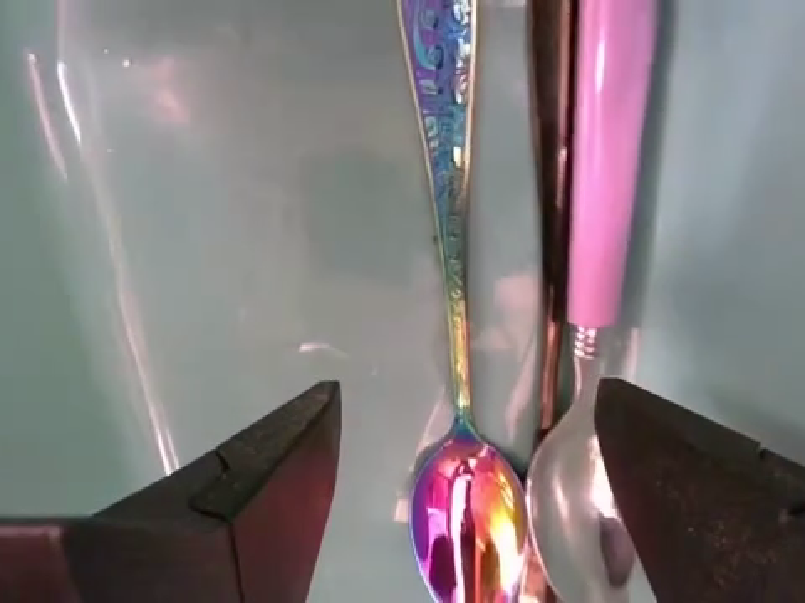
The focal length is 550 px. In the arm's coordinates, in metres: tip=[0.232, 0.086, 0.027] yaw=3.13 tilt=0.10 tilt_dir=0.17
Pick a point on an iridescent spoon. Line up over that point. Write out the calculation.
Iridescent spoon: pixel (458, 402)
Spot straight below the gripper: (473, 328)
Offset right in the image ≈ -0.003 m
Offset up in the image ≈ -0.023 m
Image right, in the arm's axes = (cos(yaw), sin(yaw)) = (cos(3.13), sin(3.13)) = (-1.000, 0.012)
Image up, in the arm's axes = (-sin(yaw), cos(yaw)) = (-0.012, -1.000)
Move = offset right * image right + offset up * image up = -0.003 * (-1.000, 0.012) + (-0.023) * (-0.012, -1.000) = (0.003, 0.023) m
Goal = tip + move = (0.232, 0.086) + (0.003, 0.023) = (0.235, 0.109) m
Distance to move = sqrt(0.003^2 + 0.023^2) = 0.023 m
Lined up to begin with (within 0.02 m)? 0.023 >= 0.02, so no
